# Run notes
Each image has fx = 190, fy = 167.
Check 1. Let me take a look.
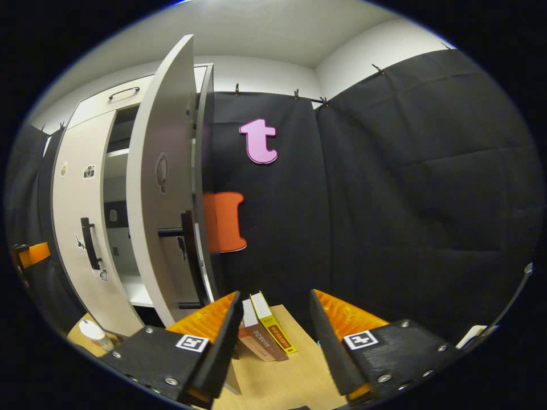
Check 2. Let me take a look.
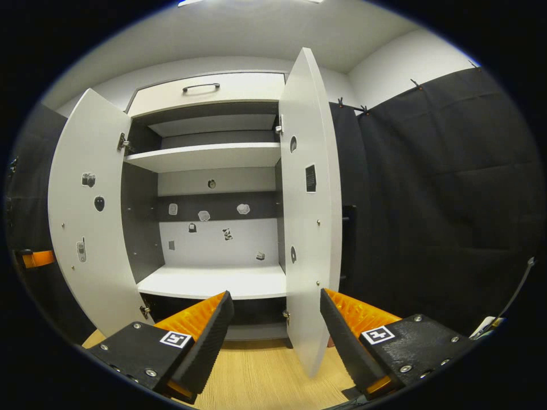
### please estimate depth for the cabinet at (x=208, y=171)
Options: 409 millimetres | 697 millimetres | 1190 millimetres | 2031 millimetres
697 millimetres

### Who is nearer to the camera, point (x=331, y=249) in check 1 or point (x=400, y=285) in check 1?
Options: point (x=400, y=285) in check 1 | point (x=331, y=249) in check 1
point (x=400, y=285) in check 1

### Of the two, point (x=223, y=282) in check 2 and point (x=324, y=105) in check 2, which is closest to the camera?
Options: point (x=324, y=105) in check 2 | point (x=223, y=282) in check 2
point (x=324, y=105) in check 2

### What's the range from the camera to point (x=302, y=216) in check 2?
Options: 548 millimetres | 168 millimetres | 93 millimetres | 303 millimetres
303 millimetres

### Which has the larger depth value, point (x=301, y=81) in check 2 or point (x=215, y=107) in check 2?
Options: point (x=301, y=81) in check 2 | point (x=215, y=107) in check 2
point (x=215, y=107) in check 2

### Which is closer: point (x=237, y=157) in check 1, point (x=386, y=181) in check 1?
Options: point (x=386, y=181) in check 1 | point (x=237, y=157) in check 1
point (x=386, y=181) in check 1

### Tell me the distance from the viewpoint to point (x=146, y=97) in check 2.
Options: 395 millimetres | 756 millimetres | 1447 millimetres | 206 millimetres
395 millimetres

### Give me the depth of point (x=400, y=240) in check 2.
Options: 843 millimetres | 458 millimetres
843 millimetres

